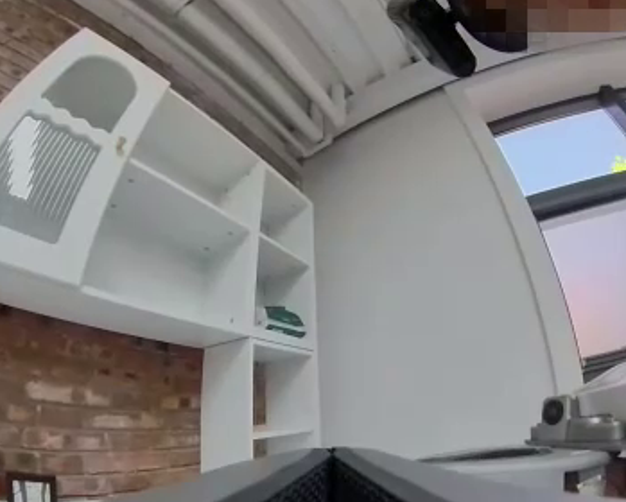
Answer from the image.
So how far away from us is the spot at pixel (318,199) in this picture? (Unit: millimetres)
about 1747 mm
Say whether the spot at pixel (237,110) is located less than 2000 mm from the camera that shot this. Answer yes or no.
yes
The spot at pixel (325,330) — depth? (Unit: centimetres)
about 126.7 cm
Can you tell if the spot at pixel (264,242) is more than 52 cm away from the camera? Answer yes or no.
yes
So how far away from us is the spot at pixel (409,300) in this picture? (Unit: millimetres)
about 1098 mm
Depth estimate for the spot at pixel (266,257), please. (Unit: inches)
about 39.8 in
